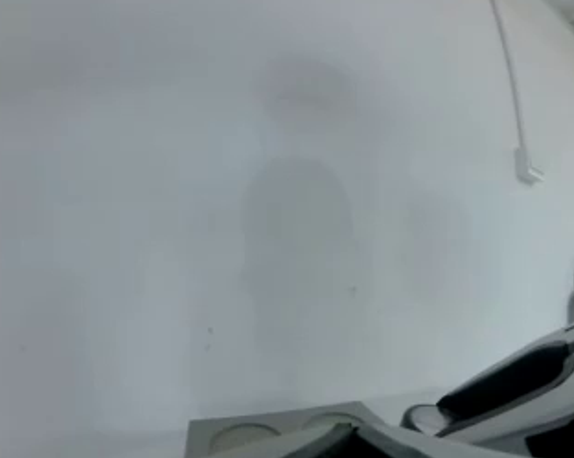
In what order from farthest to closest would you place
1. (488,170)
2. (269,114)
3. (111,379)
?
(488,170), (269,114), (111,379)

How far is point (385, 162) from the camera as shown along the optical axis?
21.16 inches

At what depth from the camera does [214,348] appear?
42.2 cm

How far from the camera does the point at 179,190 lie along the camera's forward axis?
46.2cm

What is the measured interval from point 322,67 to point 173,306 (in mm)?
525

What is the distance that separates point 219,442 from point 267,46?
25.82 inches

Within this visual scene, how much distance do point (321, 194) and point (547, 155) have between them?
2.675 feet

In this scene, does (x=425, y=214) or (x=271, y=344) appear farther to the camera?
(x=425, y=214)

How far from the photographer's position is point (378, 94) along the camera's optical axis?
1.858ft

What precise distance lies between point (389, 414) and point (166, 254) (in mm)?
452

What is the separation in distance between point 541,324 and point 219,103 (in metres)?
0.979

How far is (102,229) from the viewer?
1.413 feet

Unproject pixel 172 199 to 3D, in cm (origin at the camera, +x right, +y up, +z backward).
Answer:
(-18.4, 5.0, -45.7)

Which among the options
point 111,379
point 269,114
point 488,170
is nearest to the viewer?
point 111,379

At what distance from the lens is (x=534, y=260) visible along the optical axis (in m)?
0.585

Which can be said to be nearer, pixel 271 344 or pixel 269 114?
pixel 271 344

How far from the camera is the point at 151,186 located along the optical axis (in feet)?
1.496

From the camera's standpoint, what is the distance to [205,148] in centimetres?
48.2

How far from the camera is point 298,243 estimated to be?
47.7 centimetres

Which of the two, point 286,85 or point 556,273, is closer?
point 286,85

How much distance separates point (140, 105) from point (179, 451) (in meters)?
0.586

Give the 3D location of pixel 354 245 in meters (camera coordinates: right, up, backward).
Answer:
(0.120, -0.028, -0.493)

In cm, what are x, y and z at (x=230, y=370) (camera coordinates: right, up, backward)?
(-10.0, -22.4, -41.8)
